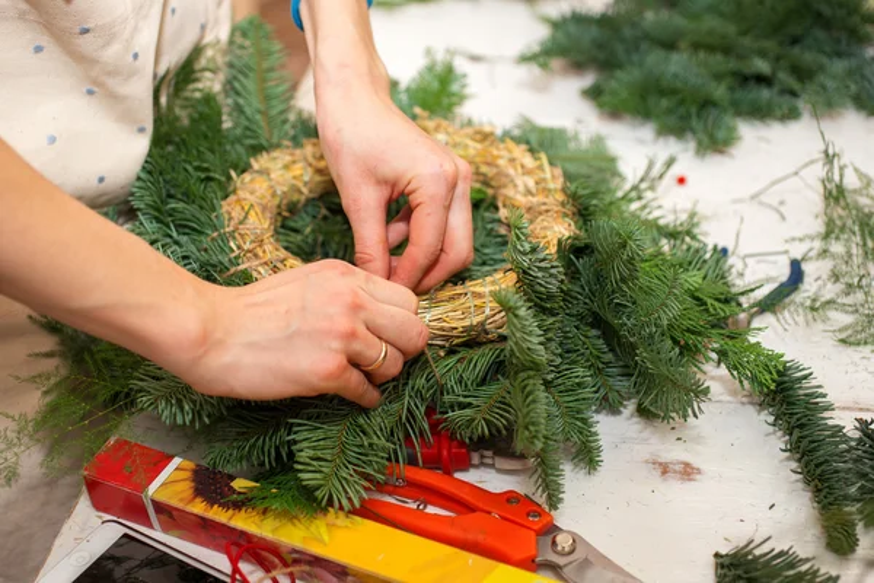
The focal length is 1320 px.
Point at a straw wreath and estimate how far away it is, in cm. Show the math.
Location: (487, 172)
Edges: (222, 207), (574, 228)
Apparent size = √((574 − 222)² + (228 − 207)²) = 353 px
Real size ≈ 26.2 cm
Distance from the camera = focal length × real size / apparent size = 1320 × 26.2 / 353 = 98.0 cm
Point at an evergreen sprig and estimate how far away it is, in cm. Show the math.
Location: (817, 452)
Edges: (785, 363), (852, 551)
Apparent size = √((852 − 785)² + (551 − 363)²) = 200 px
Real size ≈ 12.7 cm
Distance from the camera = focal length × real size / apparent size = 1320 × 12.7 / 200 = 83.8 cm
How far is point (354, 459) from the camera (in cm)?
81.2
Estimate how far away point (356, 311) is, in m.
0.783
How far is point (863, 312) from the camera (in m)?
0.981
